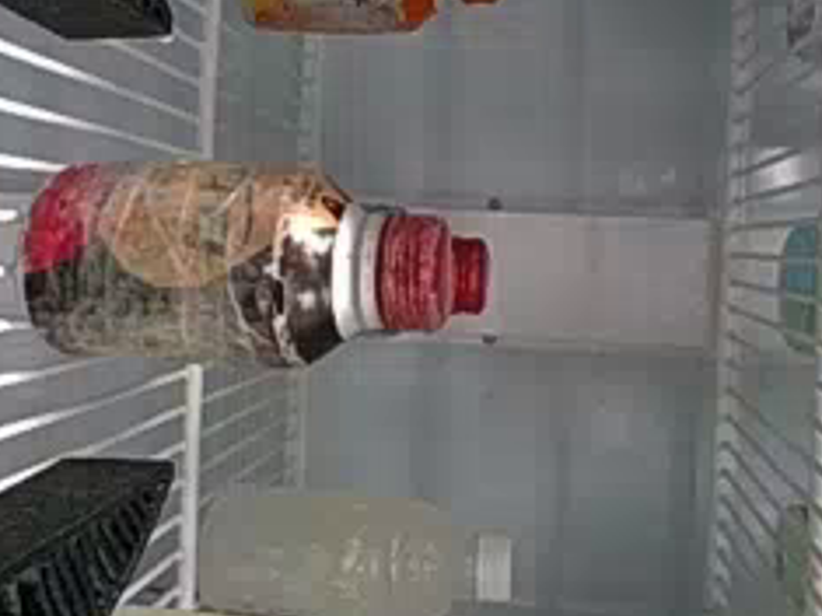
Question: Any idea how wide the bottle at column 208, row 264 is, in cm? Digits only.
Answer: 5.9

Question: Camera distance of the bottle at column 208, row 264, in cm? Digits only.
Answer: 22.2

